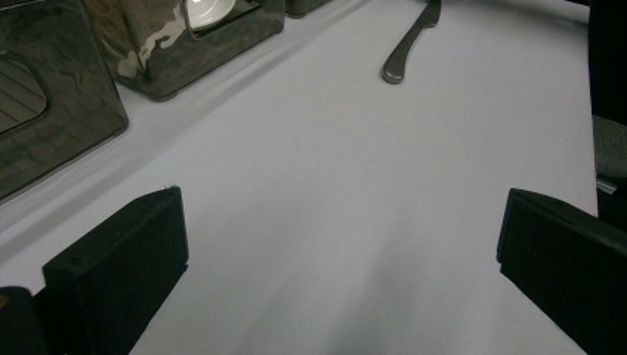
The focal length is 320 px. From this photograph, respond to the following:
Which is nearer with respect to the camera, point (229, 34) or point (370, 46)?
point (229, 34)

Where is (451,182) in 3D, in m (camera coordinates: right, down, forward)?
(0.082, 0.003, 0.188)

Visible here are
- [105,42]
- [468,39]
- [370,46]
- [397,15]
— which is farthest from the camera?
[397,15]

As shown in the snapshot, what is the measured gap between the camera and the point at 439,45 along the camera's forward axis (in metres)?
0.31

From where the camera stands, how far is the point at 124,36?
7.20 inches

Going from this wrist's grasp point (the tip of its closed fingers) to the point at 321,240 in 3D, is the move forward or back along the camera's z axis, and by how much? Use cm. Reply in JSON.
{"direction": "forward", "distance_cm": 4.2}

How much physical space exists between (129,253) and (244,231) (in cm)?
9.1

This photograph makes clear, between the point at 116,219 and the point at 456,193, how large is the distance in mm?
169

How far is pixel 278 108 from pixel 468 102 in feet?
0.48

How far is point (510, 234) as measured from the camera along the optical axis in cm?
8.0

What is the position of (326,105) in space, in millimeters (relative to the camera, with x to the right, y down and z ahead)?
(10, -50, 227)

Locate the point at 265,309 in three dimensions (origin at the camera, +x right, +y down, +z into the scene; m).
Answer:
(-0.019, 0.055, 0.131)

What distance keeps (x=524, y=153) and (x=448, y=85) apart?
8.2cm

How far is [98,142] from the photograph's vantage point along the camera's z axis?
0.18m

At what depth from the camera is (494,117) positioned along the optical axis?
23.7 centimetres

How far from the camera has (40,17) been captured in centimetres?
13.3

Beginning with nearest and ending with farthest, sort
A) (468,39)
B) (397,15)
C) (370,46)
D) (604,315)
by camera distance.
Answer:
(604,315), (370,46), (468,39), (397,15)

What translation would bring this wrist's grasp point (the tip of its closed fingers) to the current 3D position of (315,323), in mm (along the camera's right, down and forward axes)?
(-9, 53, 17)

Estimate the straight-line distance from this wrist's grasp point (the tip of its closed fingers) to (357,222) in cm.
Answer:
5.5

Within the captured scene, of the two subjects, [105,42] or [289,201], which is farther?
[105,42]

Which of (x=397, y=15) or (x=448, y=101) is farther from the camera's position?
(x=397, y=15)

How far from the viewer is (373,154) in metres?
0.20

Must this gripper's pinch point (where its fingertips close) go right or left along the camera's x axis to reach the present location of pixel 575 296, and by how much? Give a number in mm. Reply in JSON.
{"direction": "right", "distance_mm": 43}

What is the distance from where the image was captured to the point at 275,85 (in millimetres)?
239

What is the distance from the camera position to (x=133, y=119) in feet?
0.66

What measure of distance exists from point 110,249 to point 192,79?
190 mm

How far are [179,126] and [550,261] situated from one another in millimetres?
194
